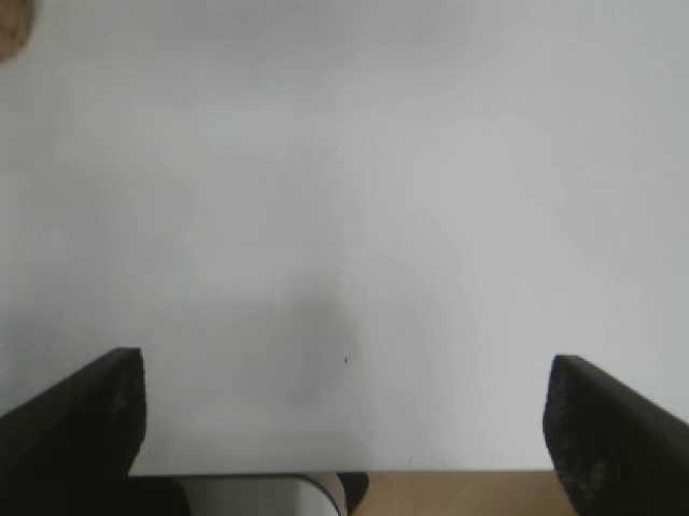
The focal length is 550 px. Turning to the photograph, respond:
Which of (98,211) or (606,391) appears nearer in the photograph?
(606,391)

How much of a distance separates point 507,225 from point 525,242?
0.041ft

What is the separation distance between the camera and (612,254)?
0.281 metres

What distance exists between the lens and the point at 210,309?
285mm

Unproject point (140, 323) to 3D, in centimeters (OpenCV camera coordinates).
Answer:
(-10.7, 4.0, 28.5)

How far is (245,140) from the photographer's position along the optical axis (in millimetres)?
296

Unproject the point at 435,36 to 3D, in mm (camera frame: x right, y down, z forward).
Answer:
(46, -112, 296)

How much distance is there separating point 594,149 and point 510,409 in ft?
0.457

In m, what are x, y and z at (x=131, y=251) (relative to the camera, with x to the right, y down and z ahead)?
(-0.114, 0.002, 0.291)

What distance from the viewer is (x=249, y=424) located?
0.276 m

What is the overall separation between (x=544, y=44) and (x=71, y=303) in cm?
28.1

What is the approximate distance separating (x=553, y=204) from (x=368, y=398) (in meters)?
0.137

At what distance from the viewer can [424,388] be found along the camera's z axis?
0.275 metres

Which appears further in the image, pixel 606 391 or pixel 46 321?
pixel 46 321

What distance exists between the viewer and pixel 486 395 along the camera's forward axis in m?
0.273

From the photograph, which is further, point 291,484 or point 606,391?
point 291,484

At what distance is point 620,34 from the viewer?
29.2cm

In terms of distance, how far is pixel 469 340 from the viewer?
0.278 m

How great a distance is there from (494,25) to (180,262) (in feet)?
0.683

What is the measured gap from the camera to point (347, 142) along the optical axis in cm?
29.4

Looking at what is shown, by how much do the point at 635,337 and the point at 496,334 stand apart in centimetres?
6.7
